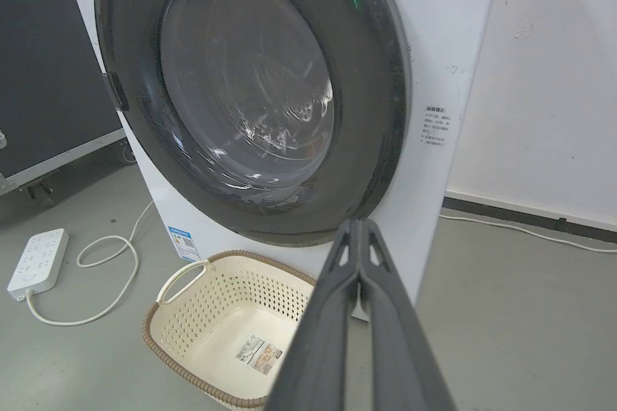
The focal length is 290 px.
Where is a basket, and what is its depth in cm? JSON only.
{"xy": [229, 296], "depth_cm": 65.9}
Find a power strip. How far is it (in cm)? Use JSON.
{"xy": [38, 261], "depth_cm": 74.9}
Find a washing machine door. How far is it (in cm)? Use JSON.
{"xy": [253, 112], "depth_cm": 47.9}
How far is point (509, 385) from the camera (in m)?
0.555
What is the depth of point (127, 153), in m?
1.216
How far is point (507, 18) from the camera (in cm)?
67.7
